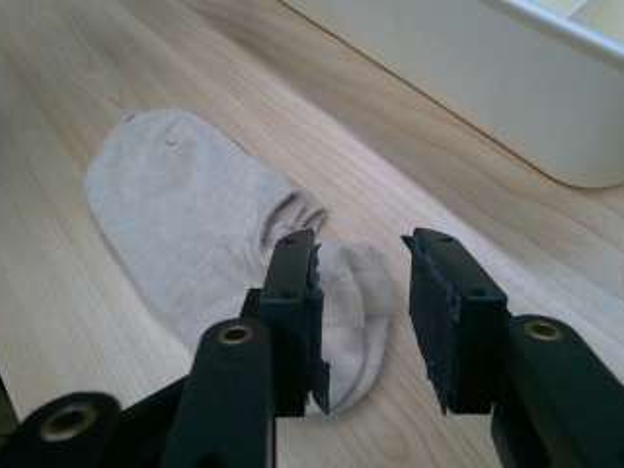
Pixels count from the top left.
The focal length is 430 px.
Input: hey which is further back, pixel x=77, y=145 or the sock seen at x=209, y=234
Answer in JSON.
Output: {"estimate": "pixel x=77, y=145"}
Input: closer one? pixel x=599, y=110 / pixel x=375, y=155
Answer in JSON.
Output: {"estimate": "pixel x=599, y=110"}
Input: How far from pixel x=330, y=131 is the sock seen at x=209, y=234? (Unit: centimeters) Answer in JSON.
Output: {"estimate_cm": 8.2}
